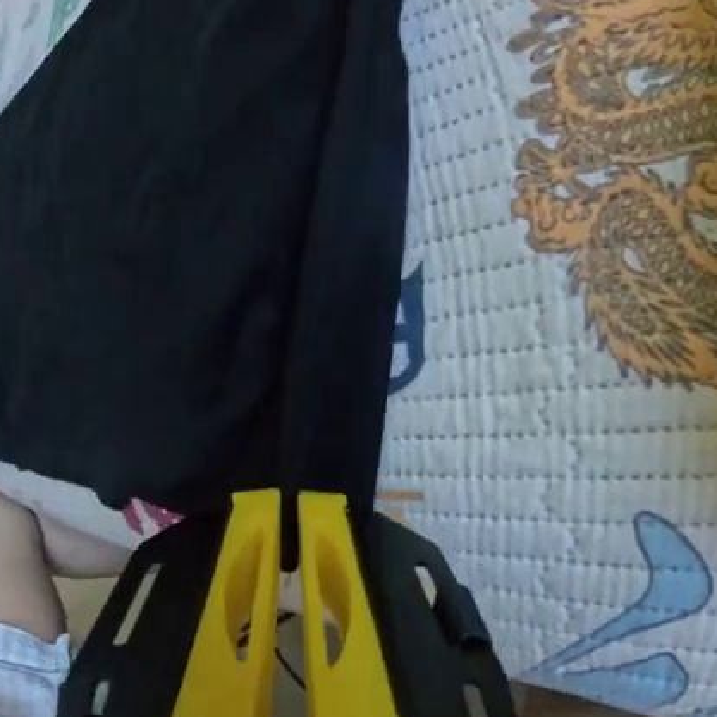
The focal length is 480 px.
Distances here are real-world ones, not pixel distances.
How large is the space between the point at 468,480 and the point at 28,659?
0.461m

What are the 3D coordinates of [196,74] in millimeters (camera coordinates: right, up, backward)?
(-66, 132, -199)

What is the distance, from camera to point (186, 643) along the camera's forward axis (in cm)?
6.5

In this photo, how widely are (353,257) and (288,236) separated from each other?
3.3 centimetres

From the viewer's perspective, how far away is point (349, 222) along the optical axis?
0.164 meters

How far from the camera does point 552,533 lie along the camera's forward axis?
13.1 centimetres

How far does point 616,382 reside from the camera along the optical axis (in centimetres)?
12.4

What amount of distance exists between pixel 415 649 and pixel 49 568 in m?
0.612

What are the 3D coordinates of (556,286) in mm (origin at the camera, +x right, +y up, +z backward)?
(55, 22, -134)

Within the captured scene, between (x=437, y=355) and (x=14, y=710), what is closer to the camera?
(x=437, y=355)

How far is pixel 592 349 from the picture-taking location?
0.420 feet

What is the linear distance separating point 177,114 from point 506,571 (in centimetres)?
23.0

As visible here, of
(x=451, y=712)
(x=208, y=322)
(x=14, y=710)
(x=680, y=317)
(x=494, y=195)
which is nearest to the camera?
(x=451, y=712)

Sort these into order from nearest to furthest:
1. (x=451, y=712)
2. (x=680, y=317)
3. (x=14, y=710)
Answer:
(x=451, y=712), (x=680, y=317), (x=14, y=710)

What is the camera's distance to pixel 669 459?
11.4cm

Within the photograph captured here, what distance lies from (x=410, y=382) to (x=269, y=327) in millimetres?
61

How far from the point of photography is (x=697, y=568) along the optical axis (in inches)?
4.19

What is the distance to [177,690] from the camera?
0.185 feet

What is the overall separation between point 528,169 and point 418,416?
0.276 feet

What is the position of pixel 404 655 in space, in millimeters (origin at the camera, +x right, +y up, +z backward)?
(9, -47, -67)

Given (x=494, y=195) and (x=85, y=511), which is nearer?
(x=494, y=195)

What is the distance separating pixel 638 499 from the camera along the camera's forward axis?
0.118m

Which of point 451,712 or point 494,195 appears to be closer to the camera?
point 451,712
